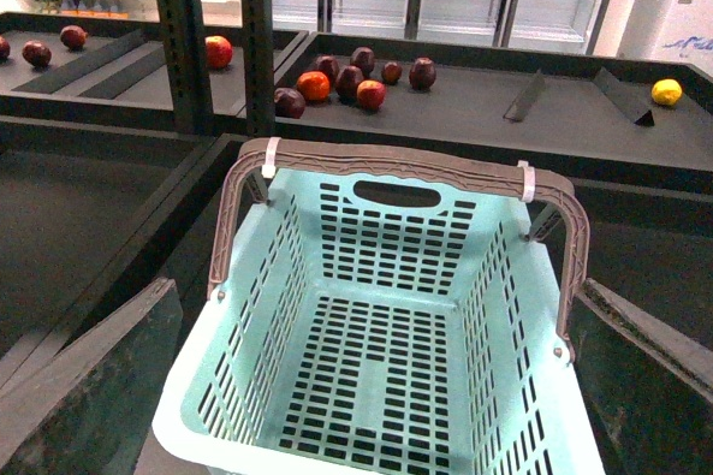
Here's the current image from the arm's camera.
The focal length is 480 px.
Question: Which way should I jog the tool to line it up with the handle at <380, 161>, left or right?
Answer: Right, no doubt.

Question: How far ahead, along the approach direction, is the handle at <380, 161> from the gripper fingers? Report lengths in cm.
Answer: 25 cm in the pointing direction.

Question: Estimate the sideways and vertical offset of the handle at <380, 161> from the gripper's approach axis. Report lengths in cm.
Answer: Move the gripper 3 cm right and 10 cm down.

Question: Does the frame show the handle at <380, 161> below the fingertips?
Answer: No.

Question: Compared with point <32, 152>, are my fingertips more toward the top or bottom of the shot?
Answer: The fingertips are nearer the bottom of the shot than point <32, 152>.

